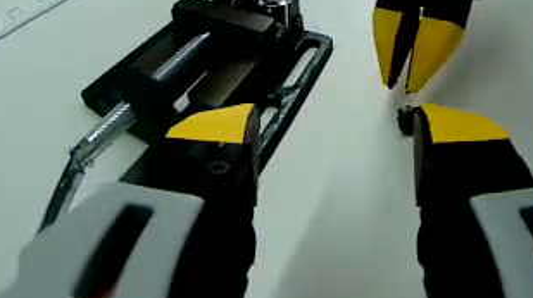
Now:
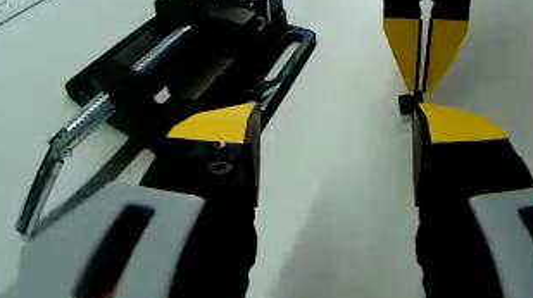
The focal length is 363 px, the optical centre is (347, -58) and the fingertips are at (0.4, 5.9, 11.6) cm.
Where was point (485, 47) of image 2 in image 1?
[490, 47]
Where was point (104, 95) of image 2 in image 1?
[125, 105]
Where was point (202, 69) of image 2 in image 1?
[222, 77]
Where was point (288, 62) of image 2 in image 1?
[306, 68]
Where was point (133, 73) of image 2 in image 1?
[153, 81]
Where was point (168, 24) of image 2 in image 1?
[186, 32]
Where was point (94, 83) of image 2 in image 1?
[114, 93]
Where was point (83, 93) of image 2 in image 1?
[102, 103]
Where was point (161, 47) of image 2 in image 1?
[180, 55]
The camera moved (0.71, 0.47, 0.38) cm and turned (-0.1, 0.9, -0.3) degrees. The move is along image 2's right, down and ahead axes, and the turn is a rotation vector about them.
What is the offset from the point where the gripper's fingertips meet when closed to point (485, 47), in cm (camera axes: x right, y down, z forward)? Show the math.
Same point in image 1: (490, 47)
Lens distortion: too large to triangulate
Depth ~ 28.1 cm
Right of the camera ~ 11.6 cm
Down from the camera ~ 8.9 cm
From the fingertips = (right, down, depth) - fingertips = (11.6, 8.9, 28.1) - (0.4, 5.9, 11.6) = (11.2, 3.0, 16.5) cm
Would the fingertips close on that exact spot? no
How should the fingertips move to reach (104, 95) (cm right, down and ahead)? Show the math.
Same point in image 1: (125, 105)
Lens distortion: too large to triangulate
Depth ~ 14.7 cm
Right of the camera ~ -12.8 cm
Down from the camera ~ 8.1 cm
From the fingertips = (right, down, depth) - fingertips = (-12.8, 8.1, 14.7) - (0.4, 5.9, 11.6) = (-13.2, 2.2, 3.1) cm
Would the fingertips close on that exact spot? no
